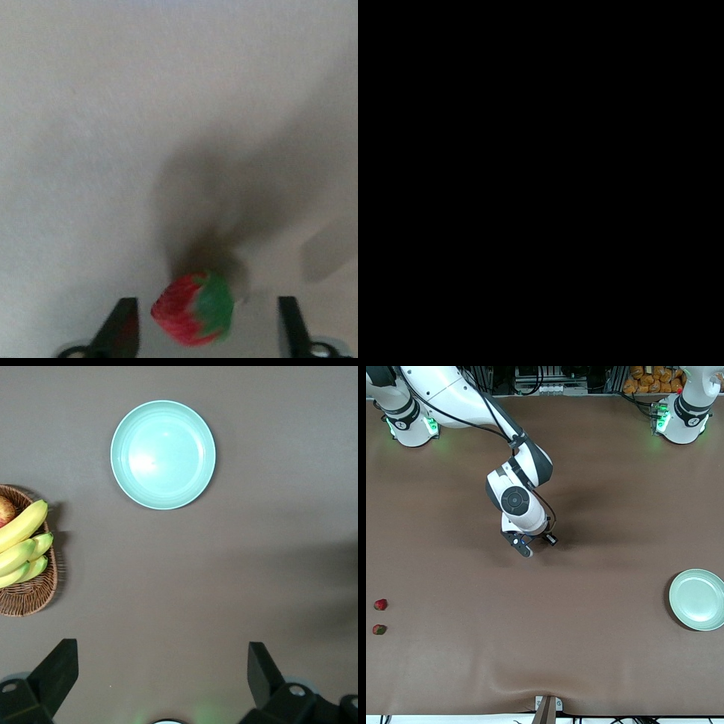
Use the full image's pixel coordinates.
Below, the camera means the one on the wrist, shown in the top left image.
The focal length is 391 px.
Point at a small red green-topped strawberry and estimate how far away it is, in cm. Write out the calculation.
Location: (193, 308)
Endpoints: (171, 336), (226, 282)
Size in the image = √((226 − 171)² + (336 − 282)²) = 77 px
Actual size ≈ 3.0 cm
Depth = focal length × actual size ÷ size in the image = 391 × 3.0 ÷ 77 = 15.2 cm
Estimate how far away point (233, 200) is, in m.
0.16
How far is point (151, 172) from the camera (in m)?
0.16
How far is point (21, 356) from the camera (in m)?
0.19
